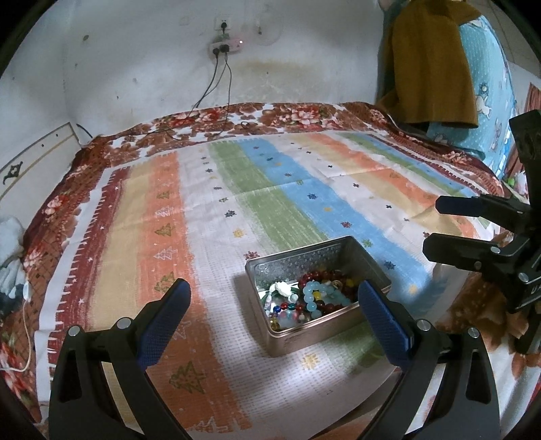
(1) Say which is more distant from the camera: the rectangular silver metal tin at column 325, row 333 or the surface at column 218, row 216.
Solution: the surface at column 218, row 216
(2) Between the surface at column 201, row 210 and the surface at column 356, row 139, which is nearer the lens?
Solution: the surface at column 201, row 210
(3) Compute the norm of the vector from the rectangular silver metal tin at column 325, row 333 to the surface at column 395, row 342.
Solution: about 148mm
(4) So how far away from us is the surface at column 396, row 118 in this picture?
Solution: about 1138mm
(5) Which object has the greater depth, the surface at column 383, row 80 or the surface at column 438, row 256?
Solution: the surface at column 383, row 80
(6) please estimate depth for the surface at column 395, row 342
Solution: about 63mm
